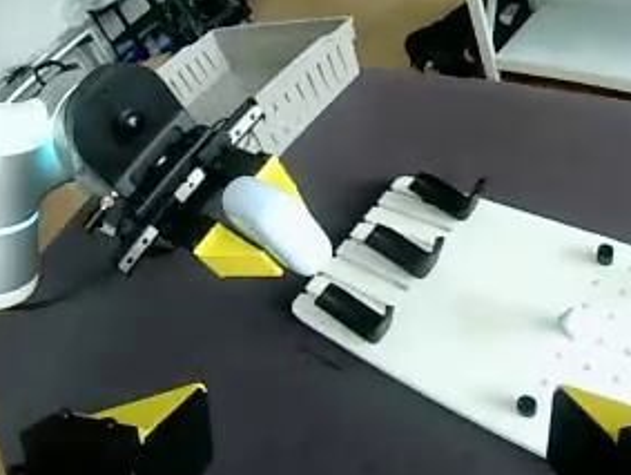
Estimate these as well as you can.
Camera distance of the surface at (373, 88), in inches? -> 21.9 inches
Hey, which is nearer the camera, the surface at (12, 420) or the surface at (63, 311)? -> The surface at (12, 420)
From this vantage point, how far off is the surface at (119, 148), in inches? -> 10.5 inches
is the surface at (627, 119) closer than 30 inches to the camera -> Yes
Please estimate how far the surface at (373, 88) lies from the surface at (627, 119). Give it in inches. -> 11.9 inches
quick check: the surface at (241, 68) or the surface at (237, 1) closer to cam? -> The surface at (241, 68)
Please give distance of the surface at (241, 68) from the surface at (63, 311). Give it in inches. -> 19.1 inches
